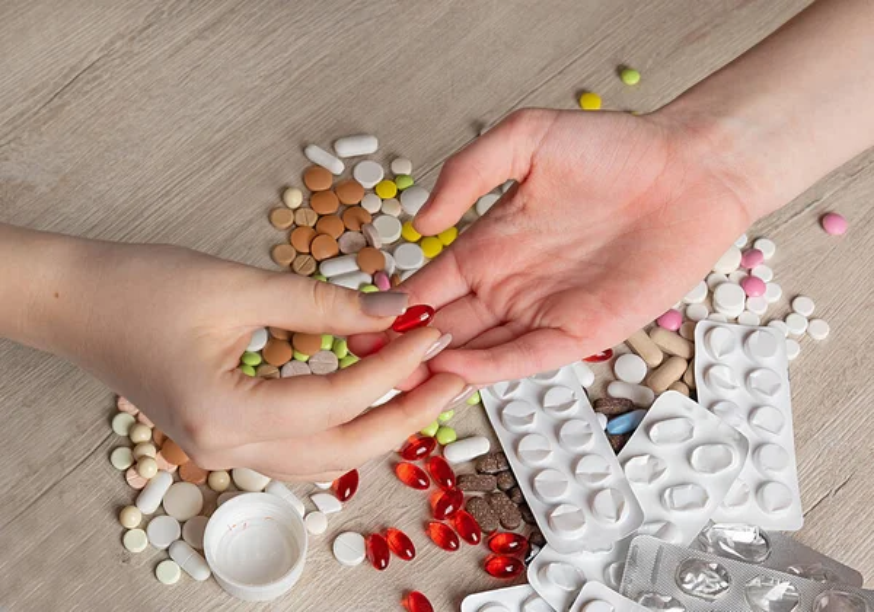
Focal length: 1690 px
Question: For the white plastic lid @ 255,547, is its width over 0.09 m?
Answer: no

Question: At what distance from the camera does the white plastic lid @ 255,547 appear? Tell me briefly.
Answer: 0.643 m, roughly.

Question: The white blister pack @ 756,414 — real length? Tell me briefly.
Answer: Probably 0.086 m.

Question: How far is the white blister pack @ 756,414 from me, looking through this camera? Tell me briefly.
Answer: The depth is 0.685 m.

